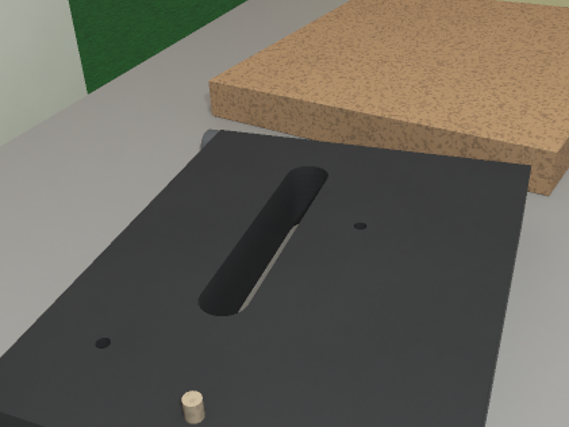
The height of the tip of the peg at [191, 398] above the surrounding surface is 0.7 centimetres.
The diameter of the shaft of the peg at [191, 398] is 0.6 centimetres.
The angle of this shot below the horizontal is 33°.
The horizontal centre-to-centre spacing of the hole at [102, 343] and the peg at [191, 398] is 4.5 centimetres.
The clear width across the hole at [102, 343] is 0.5 centimetres.
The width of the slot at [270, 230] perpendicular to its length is 1.8 centimetres.
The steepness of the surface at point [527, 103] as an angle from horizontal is 0°.
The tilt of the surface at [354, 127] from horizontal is 90°.
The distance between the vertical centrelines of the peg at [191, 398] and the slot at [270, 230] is 9.5 centimetres.
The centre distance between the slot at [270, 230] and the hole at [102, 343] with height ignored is 8.2 centimetres.
